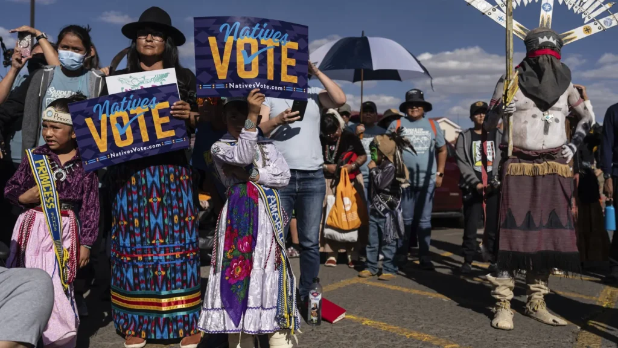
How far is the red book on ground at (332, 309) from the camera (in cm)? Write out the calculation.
Edge pixels: (331, 301), (331, 323)
Real size ≈ 18.1 cm
Apparent size = 323 − 301 = 22 px
Focal length ≈ 530 px
Depth = focal length × real size ÷ apparent size = 530 × 18.1 ÷ 22 = 436.0 cm
